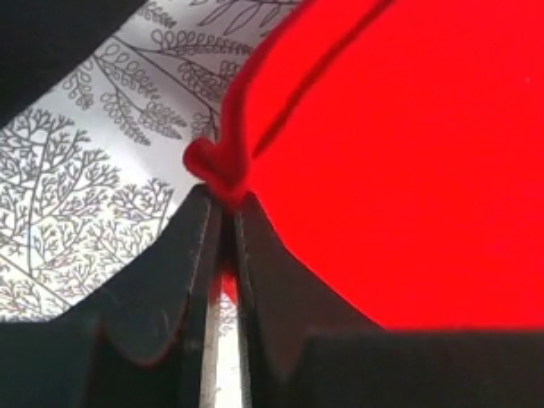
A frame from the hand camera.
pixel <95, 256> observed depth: 18.6 centimetres
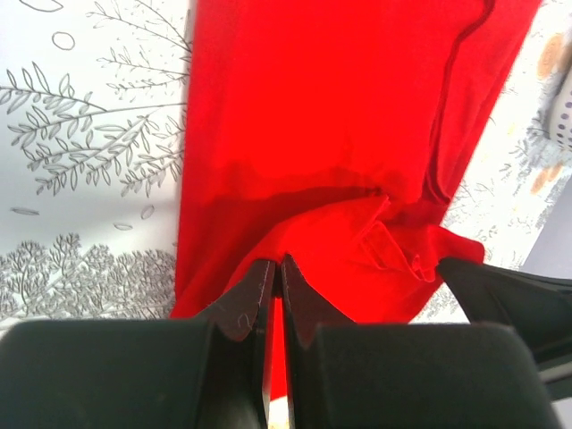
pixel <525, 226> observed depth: 48.6 centimetres
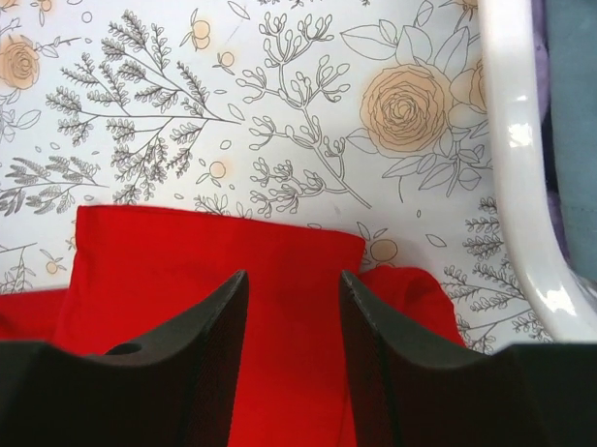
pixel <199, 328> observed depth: 8.8 centimetres
